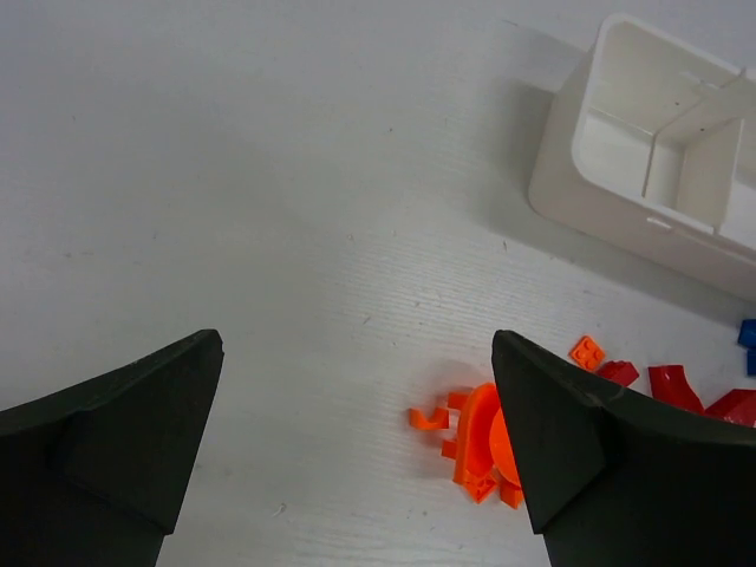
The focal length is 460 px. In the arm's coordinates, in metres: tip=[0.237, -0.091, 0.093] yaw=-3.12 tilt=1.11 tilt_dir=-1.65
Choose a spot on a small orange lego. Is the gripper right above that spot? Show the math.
Small orange lego: at (586, 353)
Going straight down, the gripper lands at: (335, 358)
Error right in the picture: about 0.144 m
Error up in the picture: about 0.003 m
Picture right, in the arm's axes = (cos(yaw), sin(yaw)) = (cos(-3.12), sin(-3.12)) = (-1.000, -0.022)
Picture up, in the arm's axes = (-sin(yaw), cos(yaw)) = (0.022, -1.000)
Move = error right * picture right + error up * picture up = 0.144 * (-1.000, -0.022) + 0.003 * (0.022, -1.000) = (-0.144, -0.006) m
Goal = tip + move = (0.237, -0.091) + (-0.144, -0.006) = (0.093, -0.097) m
Length of the move = sqrt((-0.144)^2 + (-0.006)^2) = 0.144 m
Lined up (within 0.02 m)? 0.144 >= 0.02, so no
